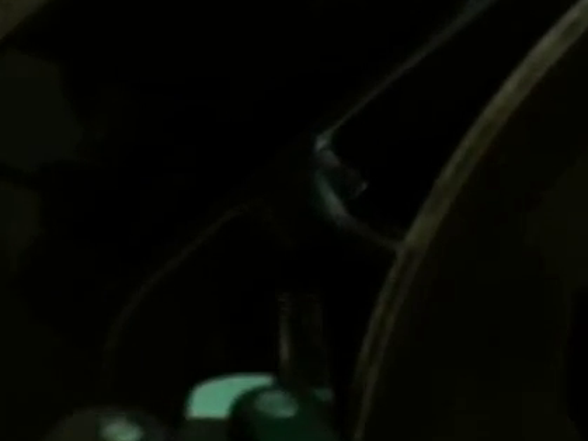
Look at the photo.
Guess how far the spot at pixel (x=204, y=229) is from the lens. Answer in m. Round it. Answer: 0.20 m
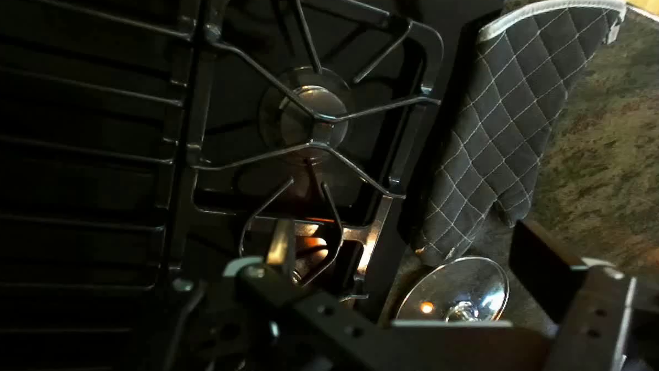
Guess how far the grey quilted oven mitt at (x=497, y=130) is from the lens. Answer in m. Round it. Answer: 0.47 m
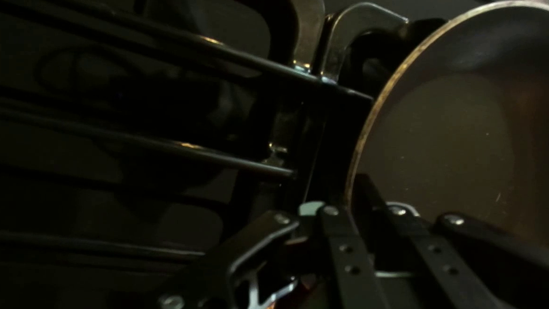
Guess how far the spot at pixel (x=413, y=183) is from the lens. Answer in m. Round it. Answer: 0.17 m
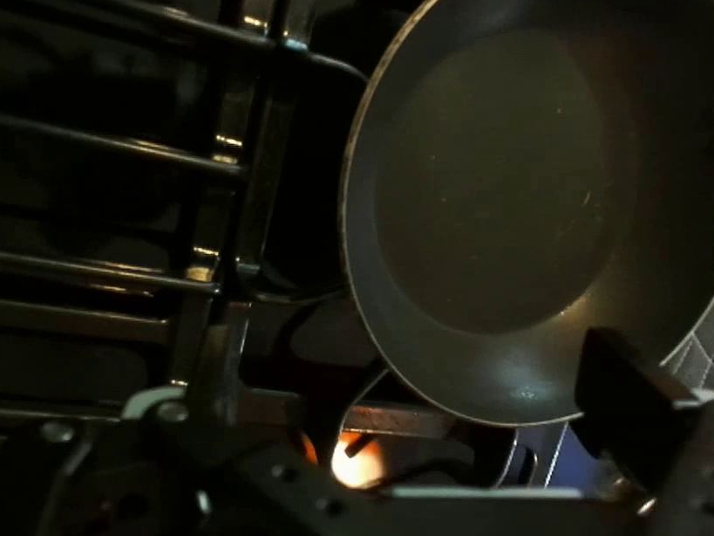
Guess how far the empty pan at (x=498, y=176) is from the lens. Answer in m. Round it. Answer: 0.32 m
